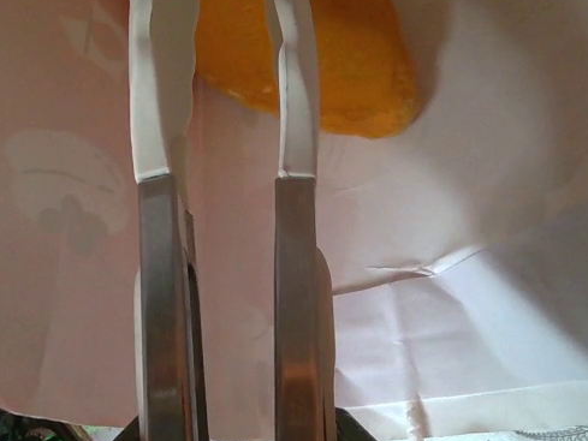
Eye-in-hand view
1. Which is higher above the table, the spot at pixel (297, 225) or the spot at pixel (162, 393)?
spot at pixel (162, 393)
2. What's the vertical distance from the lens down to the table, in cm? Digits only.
21.0
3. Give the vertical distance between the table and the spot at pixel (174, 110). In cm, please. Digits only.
14.4
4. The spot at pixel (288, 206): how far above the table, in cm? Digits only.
13.7
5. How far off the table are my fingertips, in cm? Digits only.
13.7
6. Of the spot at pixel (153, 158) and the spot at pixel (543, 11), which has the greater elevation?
spot at pixel (153, 158)
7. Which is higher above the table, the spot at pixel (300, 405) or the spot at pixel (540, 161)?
spot at pixel (300, 405)
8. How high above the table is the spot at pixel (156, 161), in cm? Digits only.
15.0
